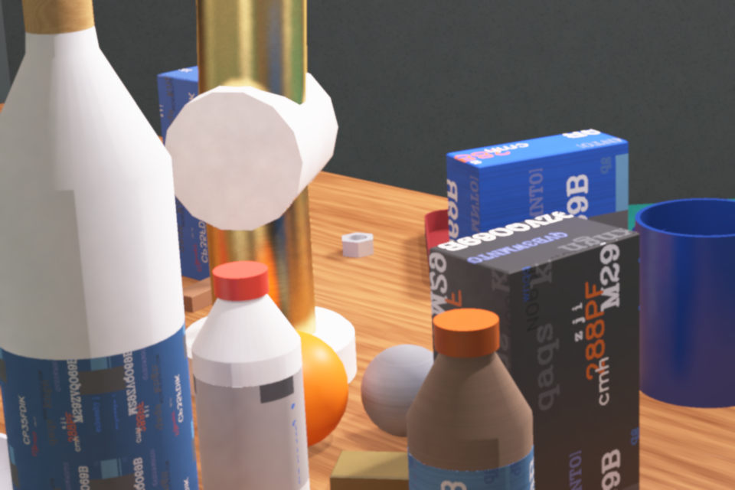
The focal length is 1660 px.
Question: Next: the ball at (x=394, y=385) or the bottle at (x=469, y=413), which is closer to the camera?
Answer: Looks like the bottle.

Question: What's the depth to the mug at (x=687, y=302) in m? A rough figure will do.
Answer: Somewhere near 1.03 m.

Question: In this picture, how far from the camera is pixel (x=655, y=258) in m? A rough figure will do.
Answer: It's about 1.03 m away.

